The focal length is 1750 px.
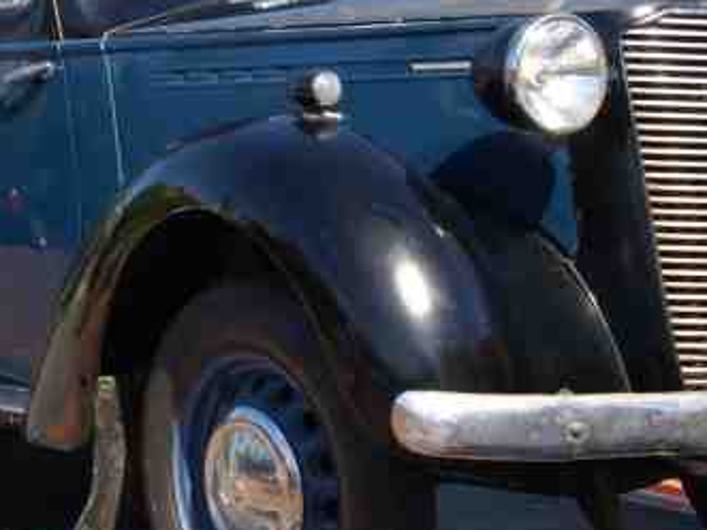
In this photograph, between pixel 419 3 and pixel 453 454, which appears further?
pixel 419 3

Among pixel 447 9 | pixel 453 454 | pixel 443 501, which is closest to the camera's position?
pixel 453 454

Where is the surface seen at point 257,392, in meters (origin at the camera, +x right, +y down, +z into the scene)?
(-0.18, 0.23, 3.24)

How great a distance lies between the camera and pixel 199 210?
323 cm

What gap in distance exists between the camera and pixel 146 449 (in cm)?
343

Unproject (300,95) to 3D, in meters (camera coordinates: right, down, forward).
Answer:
(-0.10, -0.31, 3.22)

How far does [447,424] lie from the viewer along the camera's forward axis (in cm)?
276

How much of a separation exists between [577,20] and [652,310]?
0.53 meters

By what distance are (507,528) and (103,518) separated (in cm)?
102

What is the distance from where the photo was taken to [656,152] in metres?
3.12

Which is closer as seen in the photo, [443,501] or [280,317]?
[280,317]

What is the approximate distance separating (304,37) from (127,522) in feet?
3.59

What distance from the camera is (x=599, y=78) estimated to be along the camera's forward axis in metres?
3.04

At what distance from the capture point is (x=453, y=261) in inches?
117

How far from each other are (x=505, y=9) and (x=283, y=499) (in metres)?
0.98

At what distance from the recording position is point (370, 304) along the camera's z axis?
2.90m

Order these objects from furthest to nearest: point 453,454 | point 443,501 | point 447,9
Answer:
point 443,501 > point 447,9 > point 453,454

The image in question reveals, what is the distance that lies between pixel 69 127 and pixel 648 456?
5.42 feet

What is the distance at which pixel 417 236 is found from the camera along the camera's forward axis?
298 cm

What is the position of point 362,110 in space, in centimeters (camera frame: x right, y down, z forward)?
(2, -30, 340)

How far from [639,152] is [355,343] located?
0.64 metres

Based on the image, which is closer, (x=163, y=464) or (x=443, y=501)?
(x=163, y=464)

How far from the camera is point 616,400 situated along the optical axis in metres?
2.85
